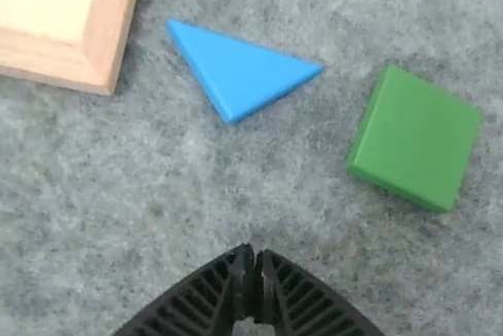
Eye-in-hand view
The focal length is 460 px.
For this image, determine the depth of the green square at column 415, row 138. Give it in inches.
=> 5.6 in
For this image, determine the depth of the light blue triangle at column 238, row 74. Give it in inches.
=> 5.3 in
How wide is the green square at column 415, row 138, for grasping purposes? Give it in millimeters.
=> 36 mm
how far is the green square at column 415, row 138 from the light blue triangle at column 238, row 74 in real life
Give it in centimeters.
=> 5.7 cm
